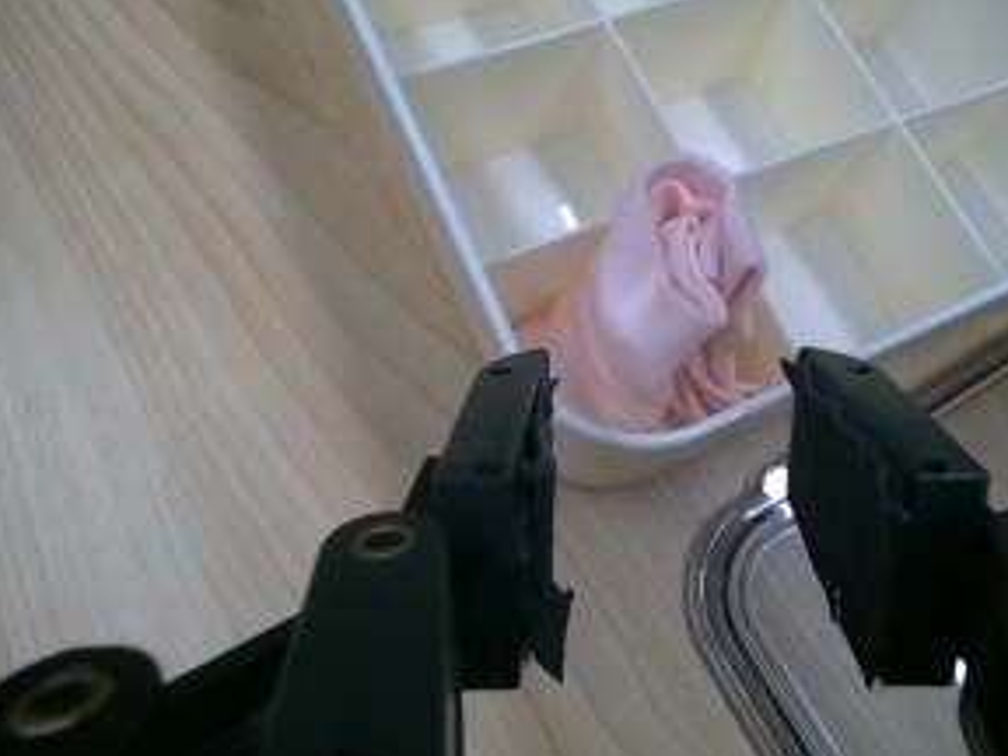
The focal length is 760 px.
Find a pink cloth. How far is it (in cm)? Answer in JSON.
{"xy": [642, 334], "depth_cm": 17.0}
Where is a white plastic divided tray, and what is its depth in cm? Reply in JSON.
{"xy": [967, 113], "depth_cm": 22.9}
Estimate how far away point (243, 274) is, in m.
0.219
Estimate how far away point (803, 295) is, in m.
0.241
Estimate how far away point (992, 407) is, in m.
0.236
